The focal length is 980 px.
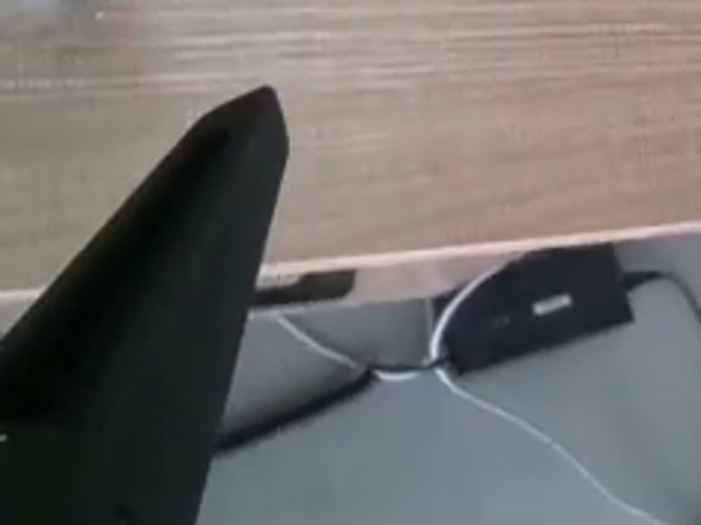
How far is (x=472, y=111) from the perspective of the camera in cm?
35.4

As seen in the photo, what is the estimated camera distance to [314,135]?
348 mm

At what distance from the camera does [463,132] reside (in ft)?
1.159

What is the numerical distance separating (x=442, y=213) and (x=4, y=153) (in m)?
0.141

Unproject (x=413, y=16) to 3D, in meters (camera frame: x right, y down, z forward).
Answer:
(0.023, -0.090, 0.356)

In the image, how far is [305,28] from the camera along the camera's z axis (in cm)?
35.2

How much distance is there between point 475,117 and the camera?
35.4cm

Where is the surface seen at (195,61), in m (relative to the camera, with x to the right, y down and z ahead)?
(-0.051, -0.069, 0.347)

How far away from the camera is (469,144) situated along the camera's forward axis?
0.353 metres

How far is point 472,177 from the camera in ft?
1.154

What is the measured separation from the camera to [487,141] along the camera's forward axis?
353 millimetres

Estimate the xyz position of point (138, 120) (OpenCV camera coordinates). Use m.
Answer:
(-0.068, -0.048, 0.343)

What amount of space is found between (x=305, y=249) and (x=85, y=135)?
0.260 feet

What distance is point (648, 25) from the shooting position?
0.362 m

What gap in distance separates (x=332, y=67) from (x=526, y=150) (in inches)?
2.98
